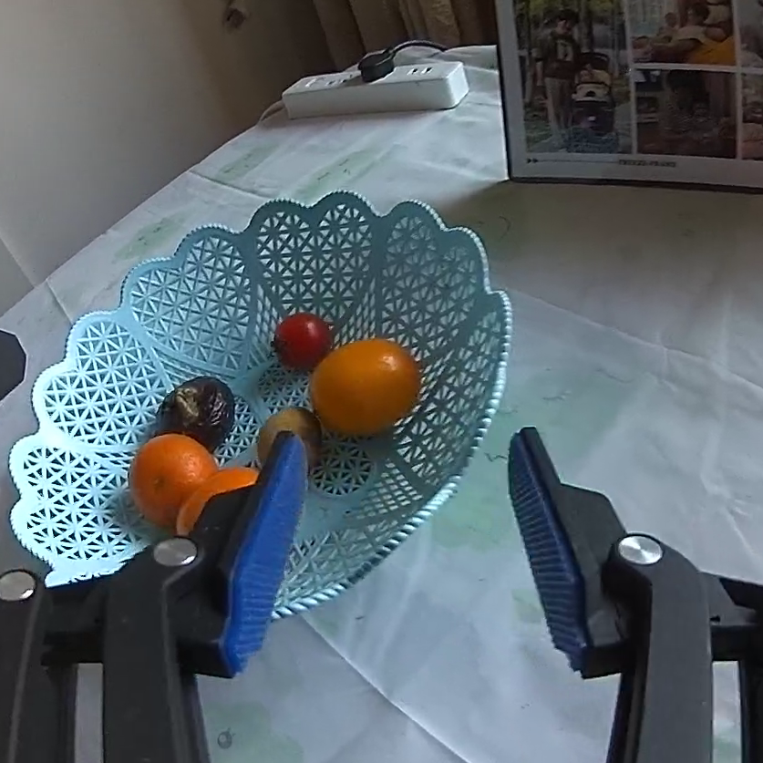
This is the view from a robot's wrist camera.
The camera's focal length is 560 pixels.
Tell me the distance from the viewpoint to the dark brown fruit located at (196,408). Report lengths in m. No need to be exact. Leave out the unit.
0.23

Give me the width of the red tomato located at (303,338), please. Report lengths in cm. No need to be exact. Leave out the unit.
3

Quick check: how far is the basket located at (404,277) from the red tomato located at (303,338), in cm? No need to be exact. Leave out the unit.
5

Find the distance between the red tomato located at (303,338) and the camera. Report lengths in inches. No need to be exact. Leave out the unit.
10

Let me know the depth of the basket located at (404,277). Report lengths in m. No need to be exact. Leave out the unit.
0.25

